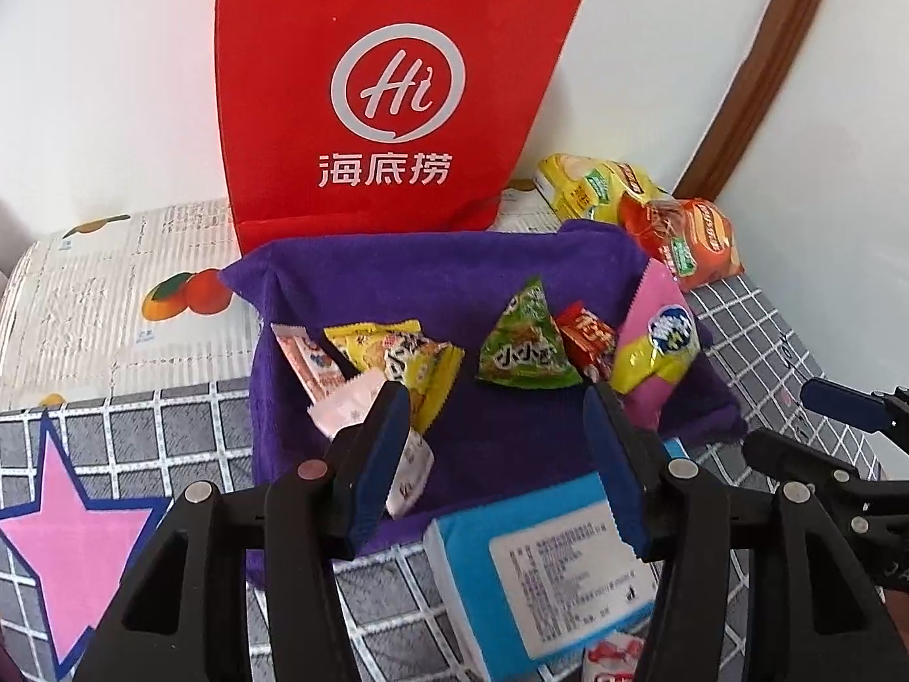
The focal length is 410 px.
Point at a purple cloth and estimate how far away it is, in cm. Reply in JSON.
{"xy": [491, 437], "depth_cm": 25.0}
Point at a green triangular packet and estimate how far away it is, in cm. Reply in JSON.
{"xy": [527, 351], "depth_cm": 27.1}
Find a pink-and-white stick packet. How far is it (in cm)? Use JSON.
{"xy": [304, 364], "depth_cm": 20.8}
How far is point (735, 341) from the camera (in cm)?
39.8
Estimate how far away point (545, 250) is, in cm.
36.2
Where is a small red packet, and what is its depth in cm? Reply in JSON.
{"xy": [587, 341], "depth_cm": 30.1}
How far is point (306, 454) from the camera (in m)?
0.183
